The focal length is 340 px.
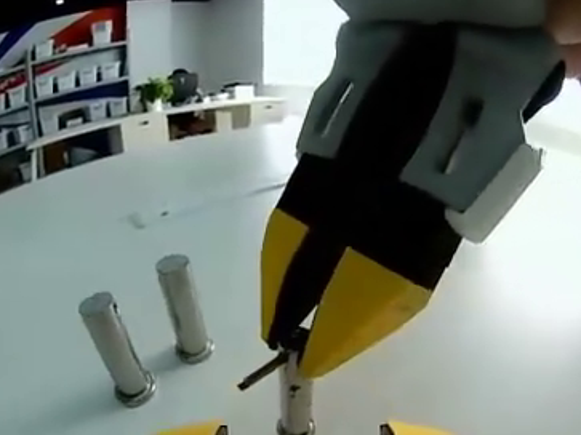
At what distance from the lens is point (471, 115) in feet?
0.27

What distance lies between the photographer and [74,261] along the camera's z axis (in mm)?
311

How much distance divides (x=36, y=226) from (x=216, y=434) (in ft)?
1.64

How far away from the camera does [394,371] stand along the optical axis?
178 millimetres

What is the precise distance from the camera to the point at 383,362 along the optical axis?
186mm

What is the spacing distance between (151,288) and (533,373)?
0.982ft

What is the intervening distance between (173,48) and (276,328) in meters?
5.61

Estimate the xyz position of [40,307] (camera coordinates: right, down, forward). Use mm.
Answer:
(-226, 70, 236)

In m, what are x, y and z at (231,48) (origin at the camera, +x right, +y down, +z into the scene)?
(-0.875, -2.573, 4.597)

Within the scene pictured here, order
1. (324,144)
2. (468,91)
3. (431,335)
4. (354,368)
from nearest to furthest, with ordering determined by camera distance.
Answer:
1. (468,91)
2. (324,144)
3. (354,368)
4. (431,335)

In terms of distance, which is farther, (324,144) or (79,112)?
(79,112)

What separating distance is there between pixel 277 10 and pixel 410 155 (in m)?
4.49

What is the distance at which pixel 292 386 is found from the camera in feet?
0.39

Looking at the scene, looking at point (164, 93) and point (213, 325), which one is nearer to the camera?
point (213, 325)

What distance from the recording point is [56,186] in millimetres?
635

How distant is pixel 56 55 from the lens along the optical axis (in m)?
3.50

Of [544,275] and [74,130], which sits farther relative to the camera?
[74,130]

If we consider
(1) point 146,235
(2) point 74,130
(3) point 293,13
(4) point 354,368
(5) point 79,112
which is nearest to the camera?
(4) point 354,368

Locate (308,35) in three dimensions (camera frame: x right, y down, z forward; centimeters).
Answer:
(18.5, -209.3, 346.8)

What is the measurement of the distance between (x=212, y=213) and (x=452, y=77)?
354 mm

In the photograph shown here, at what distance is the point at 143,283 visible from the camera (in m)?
0.27

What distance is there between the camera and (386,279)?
0.09 meters
